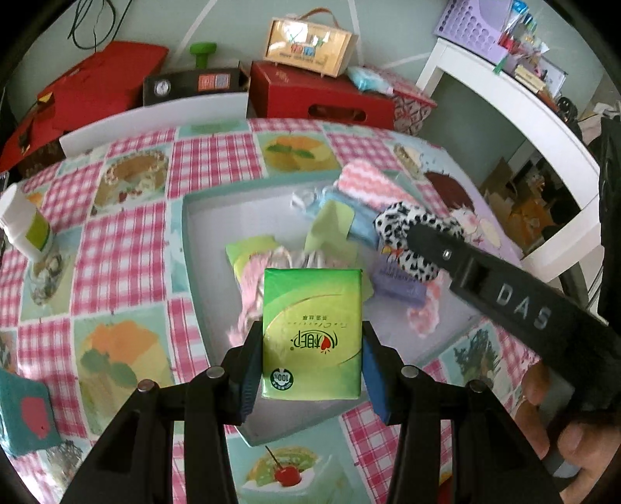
Out of the black-and-white spotted cloth and the green tissue pack, closest to the camera is the green tissue pack.
The real-world width of the green tissue pack is close to 4.3 centimeters.
